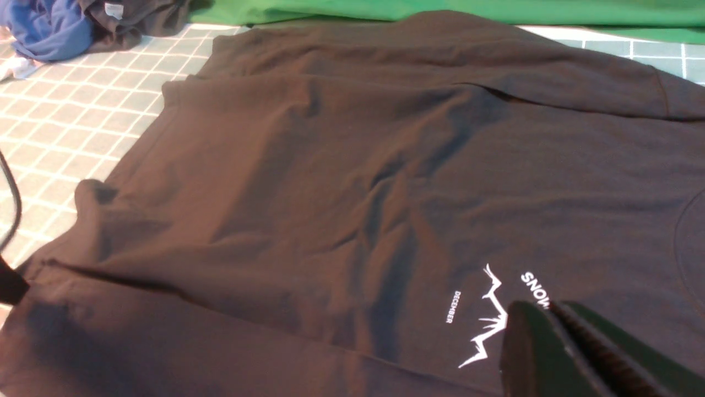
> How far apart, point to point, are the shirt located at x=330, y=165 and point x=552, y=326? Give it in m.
Roughly 0.441 m.
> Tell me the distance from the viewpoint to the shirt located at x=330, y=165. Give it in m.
Maybe 0.518 m.
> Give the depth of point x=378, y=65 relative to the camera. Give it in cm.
Depth: 59.5 cm.
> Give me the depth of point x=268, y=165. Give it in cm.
About 53.1 cm.
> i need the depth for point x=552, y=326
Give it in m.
I'd estimate 0.087 m.
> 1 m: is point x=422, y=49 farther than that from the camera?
no
